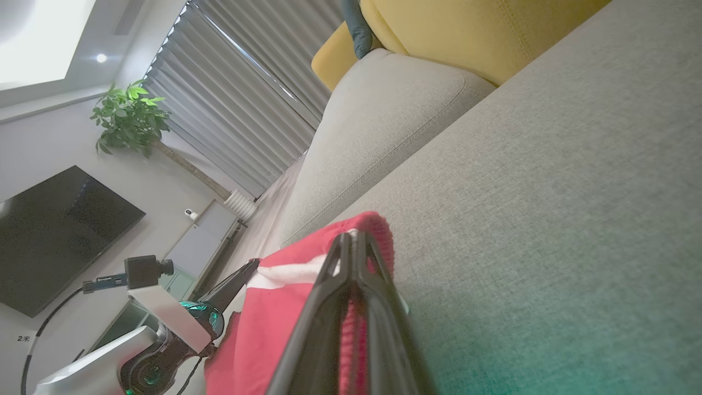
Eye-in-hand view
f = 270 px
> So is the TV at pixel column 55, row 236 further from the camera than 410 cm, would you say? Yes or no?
No
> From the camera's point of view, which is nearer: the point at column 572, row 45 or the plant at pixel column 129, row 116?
The point at column 572, row 45
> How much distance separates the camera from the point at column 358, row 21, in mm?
1917 mm
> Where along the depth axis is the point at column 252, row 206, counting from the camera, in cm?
352.7 cm
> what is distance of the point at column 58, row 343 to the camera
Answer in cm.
169.9 cm
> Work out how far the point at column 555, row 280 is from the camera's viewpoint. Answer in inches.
4.3 in
